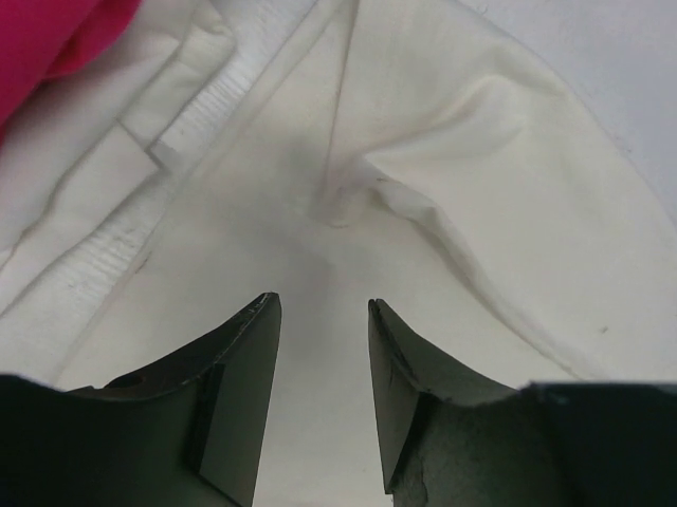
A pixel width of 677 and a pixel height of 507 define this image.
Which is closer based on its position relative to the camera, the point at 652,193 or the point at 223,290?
the point at 223,290

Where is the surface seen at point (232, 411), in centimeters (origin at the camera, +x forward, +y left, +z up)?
(8.9, 2.2, -3.3)

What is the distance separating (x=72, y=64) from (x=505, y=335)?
0.226 metres

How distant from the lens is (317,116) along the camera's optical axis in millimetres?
177

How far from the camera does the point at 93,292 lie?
0.566 feet

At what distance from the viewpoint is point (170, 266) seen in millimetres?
178

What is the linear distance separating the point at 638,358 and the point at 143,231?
29.8 cm

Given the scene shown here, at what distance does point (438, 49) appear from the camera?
0.602ft

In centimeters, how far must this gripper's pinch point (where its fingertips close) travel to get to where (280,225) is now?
5.2

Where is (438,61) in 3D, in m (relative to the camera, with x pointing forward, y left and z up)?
(0.185, -0.046, 0.088)

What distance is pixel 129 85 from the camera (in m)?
0.139

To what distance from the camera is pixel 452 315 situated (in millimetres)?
220

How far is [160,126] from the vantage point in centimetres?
16.0

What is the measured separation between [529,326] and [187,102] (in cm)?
20.8

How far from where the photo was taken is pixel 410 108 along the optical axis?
0.613 feet

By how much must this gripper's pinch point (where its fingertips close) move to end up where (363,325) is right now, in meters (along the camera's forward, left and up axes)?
(0.058, -0.018, -0.017)

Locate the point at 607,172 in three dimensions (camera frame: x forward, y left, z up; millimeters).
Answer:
(222, -147, 46)

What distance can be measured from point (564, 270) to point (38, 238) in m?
0.251

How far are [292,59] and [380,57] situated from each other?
0.125 ft

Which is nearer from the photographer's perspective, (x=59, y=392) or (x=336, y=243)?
(x=59, y=392)

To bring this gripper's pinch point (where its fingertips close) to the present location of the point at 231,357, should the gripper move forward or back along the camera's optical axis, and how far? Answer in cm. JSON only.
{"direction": "back", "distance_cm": 6.0}

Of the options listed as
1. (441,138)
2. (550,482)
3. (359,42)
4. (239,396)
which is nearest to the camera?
(550,482)

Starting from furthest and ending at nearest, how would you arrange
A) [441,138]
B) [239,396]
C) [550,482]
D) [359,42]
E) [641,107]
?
1. [641,107]
2. [441,138]
3. [359,42]
4. [239,396]
5. [550,482]

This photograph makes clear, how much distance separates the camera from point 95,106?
136mm

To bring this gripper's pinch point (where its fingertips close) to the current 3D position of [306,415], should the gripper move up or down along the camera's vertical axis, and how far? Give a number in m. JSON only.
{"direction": "down", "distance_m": 0.063}

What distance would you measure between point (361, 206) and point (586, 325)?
16.1 centimetres
